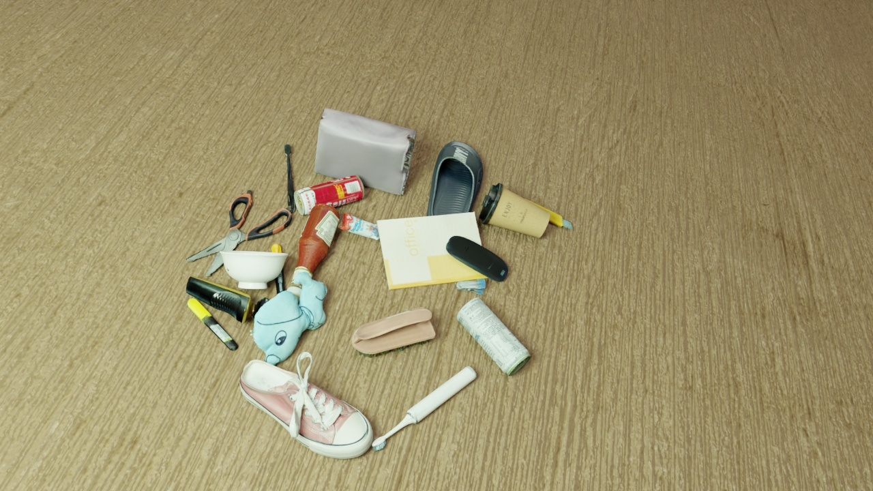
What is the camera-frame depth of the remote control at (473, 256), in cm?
123.7
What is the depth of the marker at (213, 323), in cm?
107.3
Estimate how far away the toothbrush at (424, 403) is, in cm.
104.4
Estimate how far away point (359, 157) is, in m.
1.256
